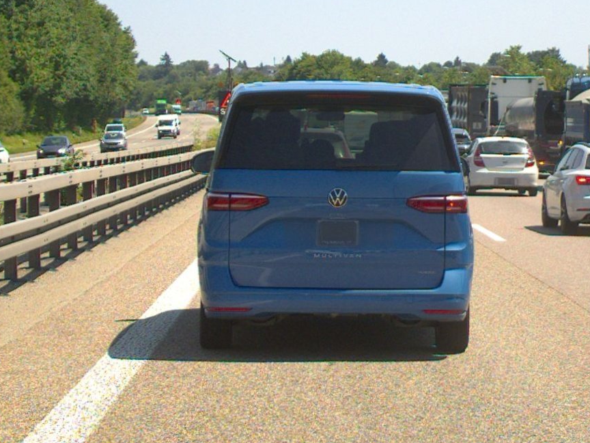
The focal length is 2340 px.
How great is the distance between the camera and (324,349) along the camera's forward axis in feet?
54.0

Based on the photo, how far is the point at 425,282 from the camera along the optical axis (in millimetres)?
15229

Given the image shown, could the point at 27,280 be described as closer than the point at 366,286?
No

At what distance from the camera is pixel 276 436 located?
11.8 metres

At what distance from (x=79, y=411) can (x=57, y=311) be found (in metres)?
7.09

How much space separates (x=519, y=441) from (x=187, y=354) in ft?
15.2

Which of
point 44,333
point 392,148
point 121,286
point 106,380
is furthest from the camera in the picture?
point 121,286

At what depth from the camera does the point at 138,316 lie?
19.0 metres

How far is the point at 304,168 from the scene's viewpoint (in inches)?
602

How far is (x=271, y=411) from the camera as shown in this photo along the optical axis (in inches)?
507

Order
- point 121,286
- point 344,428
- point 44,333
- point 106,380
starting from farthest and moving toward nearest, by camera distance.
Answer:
point 121,286, point 44,333, point 106,380, point 344,428

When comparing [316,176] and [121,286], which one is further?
[121,286]

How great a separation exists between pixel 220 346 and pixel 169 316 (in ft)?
10.8

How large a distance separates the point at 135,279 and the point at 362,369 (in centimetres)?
884

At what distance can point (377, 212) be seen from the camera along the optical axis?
1519 centimetres

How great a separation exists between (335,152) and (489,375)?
1773 mm

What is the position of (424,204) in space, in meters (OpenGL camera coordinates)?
(0.84, 0.11, -15.20)

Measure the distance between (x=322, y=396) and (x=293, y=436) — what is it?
1.80 m

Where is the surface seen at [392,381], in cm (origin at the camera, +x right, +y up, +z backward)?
(60, -98, -1446)

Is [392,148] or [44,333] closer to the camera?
[392,148]

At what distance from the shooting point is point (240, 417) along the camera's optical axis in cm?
1260

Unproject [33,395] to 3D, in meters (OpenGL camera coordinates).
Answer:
(-1.50, -0.99, -13.52)

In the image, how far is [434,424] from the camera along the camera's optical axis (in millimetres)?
12349
